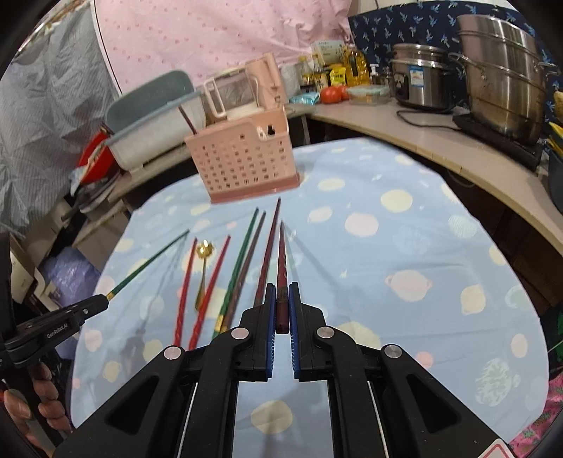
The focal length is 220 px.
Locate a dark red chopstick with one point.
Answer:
(281, 260)

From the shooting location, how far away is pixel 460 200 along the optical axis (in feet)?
1.01

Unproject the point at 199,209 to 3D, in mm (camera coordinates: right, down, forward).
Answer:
(-174, -57, 427)

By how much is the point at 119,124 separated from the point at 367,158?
0.98 meters

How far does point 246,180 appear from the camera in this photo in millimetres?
396

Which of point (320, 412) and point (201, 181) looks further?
point (201, 181)

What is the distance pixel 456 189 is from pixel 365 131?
0.930ft

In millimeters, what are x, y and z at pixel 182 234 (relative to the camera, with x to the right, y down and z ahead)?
(-186, -6, 375)

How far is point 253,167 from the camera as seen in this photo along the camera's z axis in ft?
1.24

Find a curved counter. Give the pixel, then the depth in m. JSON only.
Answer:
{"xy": [439, 140], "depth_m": 0.379}

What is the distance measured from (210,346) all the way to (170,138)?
81.0 cm

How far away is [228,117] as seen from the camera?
74.7 cm

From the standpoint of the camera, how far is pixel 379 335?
175 millimetres

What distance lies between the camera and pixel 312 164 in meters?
0.46

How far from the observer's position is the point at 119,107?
1.935ft

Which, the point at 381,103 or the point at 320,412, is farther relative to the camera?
the point at 381,103

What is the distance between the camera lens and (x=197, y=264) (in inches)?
12.08

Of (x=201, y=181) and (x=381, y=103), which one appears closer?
(x=201, y=181)

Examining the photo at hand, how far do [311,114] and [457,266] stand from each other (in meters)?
0.71
